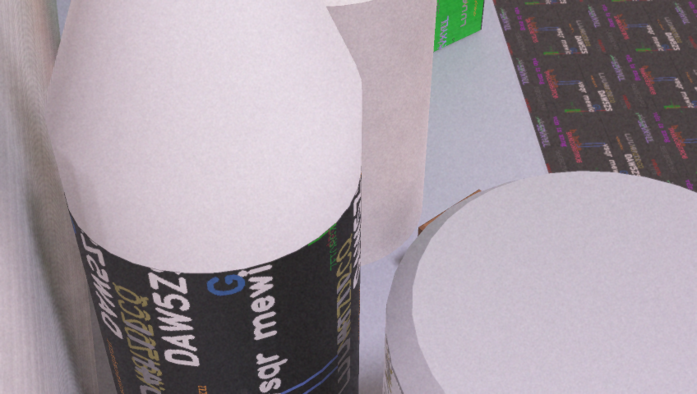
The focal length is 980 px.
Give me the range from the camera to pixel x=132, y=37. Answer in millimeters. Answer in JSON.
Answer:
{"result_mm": 145}
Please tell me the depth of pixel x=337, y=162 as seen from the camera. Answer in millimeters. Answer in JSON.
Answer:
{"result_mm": 165}
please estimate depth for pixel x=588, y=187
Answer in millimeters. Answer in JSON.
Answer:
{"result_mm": 174}
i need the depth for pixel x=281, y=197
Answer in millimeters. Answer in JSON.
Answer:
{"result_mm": 158}
